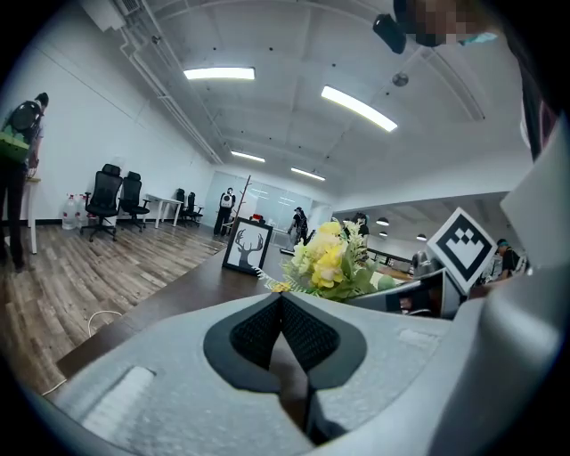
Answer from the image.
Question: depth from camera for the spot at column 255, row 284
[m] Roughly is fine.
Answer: 0.4 m

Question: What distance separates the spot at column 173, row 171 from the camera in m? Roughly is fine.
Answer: 3.2 m

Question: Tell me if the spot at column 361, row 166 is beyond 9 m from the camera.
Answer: Nope

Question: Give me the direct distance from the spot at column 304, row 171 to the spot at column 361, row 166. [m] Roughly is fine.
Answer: 2.0 m

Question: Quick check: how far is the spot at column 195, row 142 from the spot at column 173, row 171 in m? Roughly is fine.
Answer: 1.3 m

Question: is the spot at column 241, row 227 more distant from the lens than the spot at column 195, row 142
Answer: Nope

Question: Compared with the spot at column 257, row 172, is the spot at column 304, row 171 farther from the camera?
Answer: Nope

